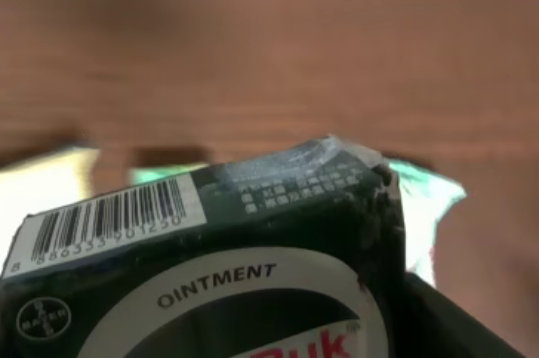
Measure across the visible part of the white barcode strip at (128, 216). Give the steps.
True size ≈ 3.0 cm
Edges: (13, 249), (197, 197)
Size in pixels = √((197 - 13)² + (249 - 197)²) = 191 px
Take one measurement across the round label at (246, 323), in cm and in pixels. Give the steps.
True size ≈ 4.5 cm
Edges: (98, 323), (382, 323)
Size in pixels = 382 - 98 = 284 px
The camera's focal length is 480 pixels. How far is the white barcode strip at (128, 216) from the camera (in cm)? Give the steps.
Distance = focal length · true size / size in pixels = 480 · 3.0 / 191 = 7.5 cm
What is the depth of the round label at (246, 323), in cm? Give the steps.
Distance = focal length · true size / size in pixels = 480 · 4.5 / 284 = 7.6 cm
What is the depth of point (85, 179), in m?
0.320
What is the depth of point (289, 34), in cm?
37.1
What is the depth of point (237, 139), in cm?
34.8
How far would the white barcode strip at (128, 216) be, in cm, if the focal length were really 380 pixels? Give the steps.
Distance = focal length · true size / size in pixels = 380 · 3.0 / 191 = 6.0 cm
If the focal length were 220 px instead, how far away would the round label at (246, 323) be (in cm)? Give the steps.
Distance = focal length · true size / size in pixels = 220 · 4.5 / 284 = 3.5 cm
